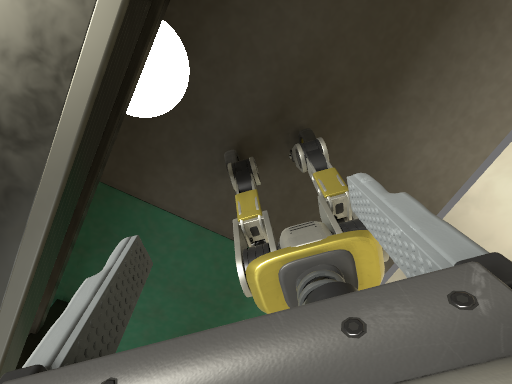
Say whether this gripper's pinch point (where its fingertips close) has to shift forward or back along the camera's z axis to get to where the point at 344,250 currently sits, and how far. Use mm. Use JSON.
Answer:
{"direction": "forward", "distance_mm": 427}

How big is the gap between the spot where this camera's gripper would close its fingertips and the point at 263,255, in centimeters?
46.5

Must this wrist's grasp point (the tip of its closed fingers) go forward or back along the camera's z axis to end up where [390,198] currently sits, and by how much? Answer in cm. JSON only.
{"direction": "back", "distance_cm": 3.8}

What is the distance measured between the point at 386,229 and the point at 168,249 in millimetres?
1649

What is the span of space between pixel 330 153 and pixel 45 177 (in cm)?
122.1

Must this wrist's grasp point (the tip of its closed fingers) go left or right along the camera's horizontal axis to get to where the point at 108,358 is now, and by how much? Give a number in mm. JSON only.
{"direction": "left", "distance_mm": 28}

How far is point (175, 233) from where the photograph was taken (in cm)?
159.4

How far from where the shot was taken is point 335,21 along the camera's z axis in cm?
124.1

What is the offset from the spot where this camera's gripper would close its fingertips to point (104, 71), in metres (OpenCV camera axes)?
(-0.261, -0.228, 0.353)

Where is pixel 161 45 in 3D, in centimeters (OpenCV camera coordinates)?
(-40.7, -63.0, 123.6)

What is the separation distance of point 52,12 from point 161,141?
94.6 centimetres

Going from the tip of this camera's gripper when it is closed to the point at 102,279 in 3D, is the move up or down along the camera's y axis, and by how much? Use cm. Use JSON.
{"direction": "down", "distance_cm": 2.0}

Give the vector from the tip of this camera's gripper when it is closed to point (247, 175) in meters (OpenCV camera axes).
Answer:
(-0.022, -0.068, 0.765)

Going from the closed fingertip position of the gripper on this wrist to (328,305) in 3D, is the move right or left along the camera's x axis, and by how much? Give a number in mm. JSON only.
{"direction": "right", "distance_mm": 21}

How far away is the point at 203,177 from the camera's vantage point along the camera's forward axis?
1.48 m

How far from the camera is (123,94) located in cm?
107.2

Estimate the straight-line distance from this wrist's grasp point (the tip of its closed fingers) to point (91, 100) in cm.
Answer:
50.3

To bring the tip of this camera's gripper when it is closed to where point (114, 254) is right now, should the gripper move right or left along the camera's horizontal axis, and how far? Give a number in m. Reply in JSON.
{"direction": "left", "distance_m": 0.062}

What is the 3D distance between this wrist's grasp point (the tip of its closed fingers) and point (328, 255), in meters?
0.46

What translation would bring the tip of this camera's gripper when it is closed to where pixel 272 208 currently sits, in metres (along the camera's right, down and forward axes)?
(0.096, 0.075, 1.427)
